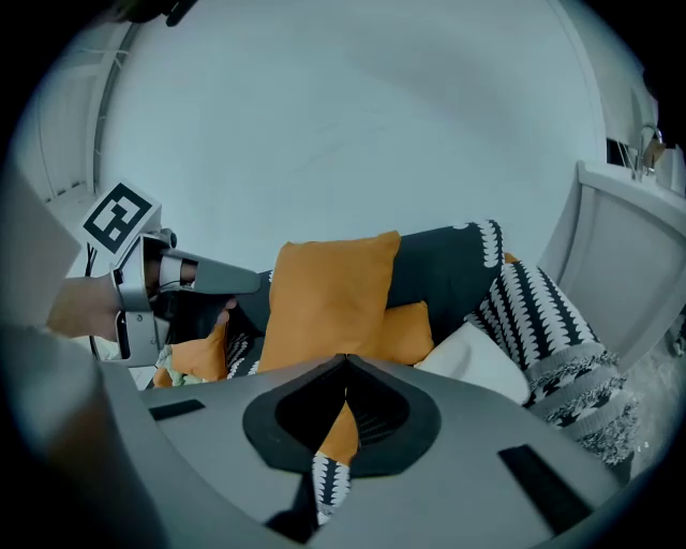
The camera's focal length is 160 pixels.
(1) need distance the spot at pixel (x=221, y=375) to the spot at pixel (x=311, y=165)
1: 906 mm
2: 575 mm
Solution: 1
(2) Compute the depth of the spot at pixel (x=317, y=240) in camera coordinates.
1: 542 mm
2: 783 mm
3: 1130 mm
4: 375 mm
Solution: 1
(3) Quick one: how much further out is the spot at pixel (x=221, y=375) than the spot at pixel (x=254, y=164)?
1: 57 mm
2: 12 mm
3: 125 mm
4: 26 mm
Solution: 3
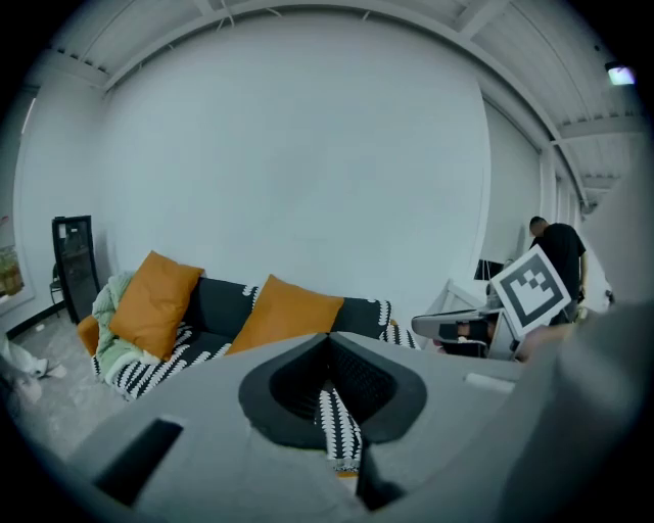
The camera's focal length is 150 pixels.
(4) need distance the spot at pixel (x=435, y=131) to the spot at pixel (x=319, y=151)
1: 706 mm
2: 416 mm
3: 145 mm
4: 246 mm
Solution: 1
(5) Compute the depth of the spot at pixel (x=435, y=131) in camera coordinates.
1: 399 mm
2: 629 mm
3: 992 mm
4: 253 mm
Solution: 2
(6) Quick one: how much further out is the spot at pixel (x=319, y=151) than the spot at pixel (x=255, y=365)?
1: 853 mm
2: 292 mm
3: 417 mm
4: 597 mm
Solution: 4
